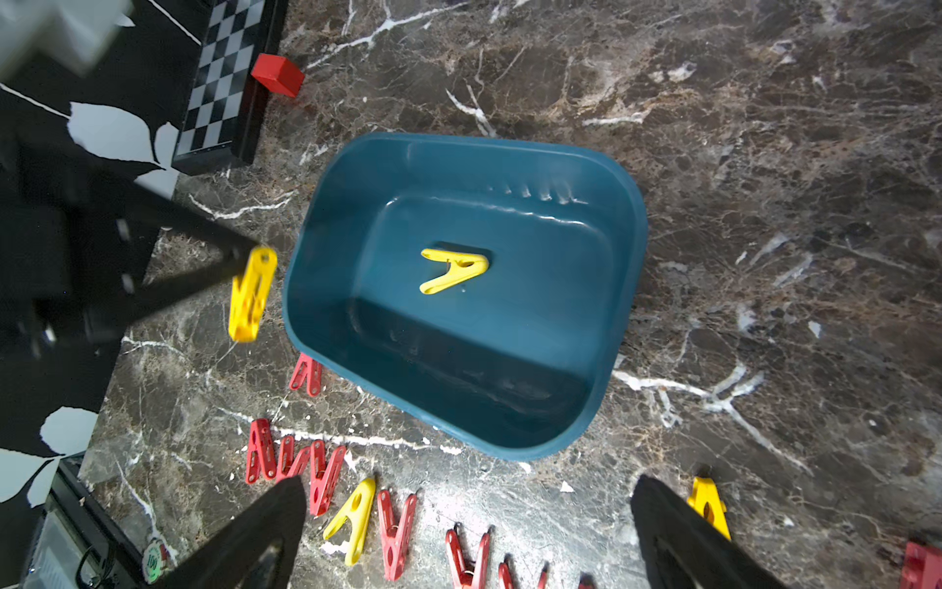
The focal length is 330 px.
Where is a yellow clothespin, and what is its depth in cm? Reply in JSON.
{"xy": [358, 506], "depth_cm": 26.9}
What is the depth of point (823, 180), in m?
0.191
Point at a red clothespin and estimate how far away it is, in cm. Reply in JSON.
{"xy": [394, 541], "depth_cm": 24.6}
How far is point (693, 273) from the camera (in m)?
0.209
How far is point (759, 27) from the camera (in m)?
0.219
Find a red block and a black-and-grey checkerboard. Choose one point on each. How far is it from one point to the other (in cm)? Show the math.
Red block: pixel (276, 72), depth ≈ 39.7 cm
Black-and-grey checkerboard: pixel (227, 96), depth ≈ 43.1 cm
Gap in the image plane ≈ 8.4 cm
Depth gap = 43.1 - 39.7 = 3.4 cm
Distance = √(gap in the image plane² + depth gap²) = √(8.4² + 3.4²) = 9.1 cm
